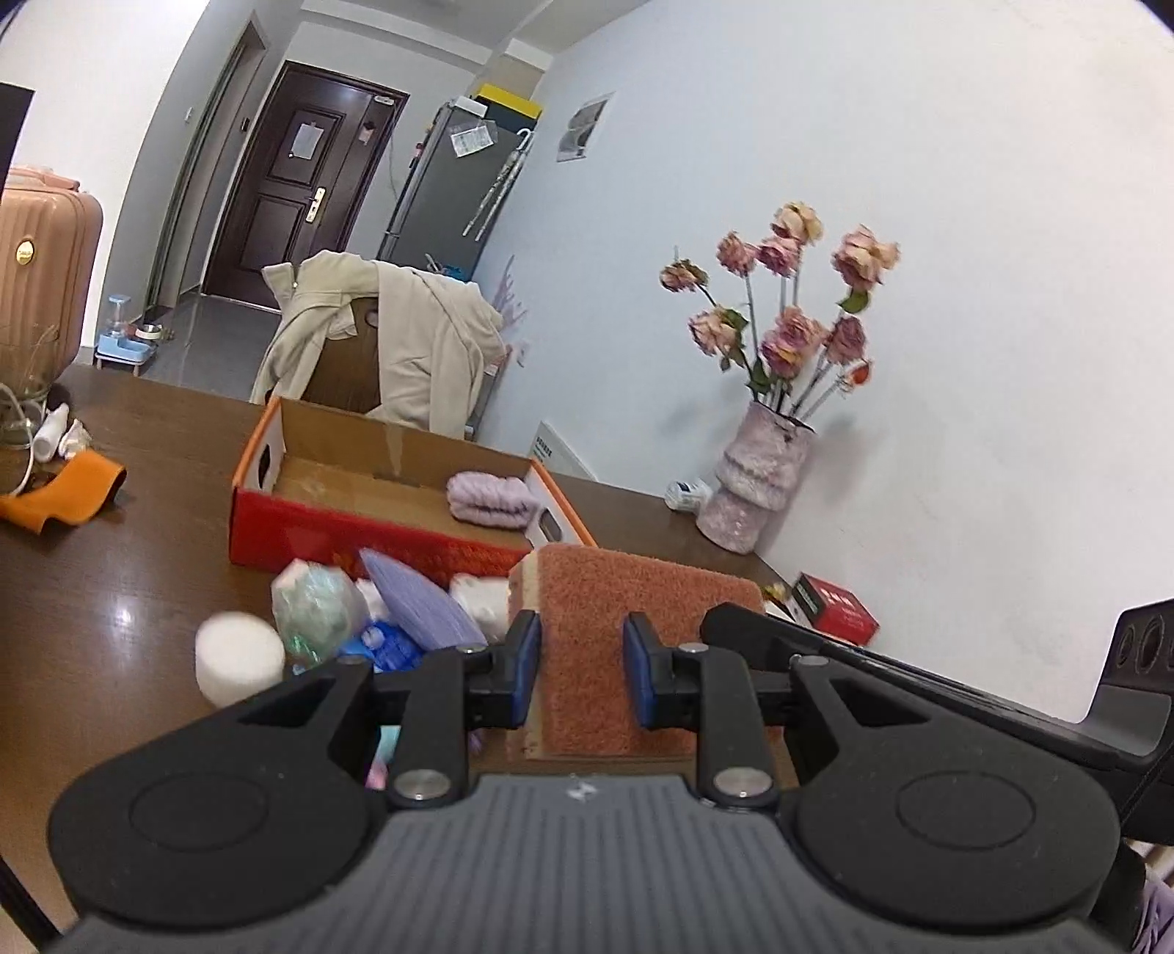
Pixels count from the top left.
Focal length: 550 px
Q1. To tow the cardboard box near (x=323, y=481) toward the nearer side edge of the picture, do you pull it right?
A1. No

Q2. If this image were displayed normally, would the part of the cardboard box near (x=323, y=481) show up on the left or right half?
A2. Left

